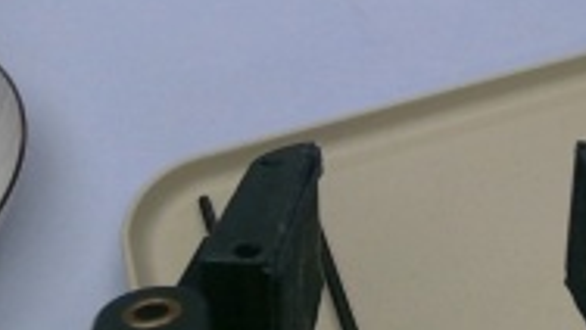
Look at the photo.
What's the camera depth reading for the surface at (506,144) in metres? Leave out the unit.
0.279
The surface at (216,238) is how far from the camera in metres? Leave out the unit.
0.080
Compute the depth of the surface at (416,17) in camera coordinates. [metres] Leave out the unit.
0.348
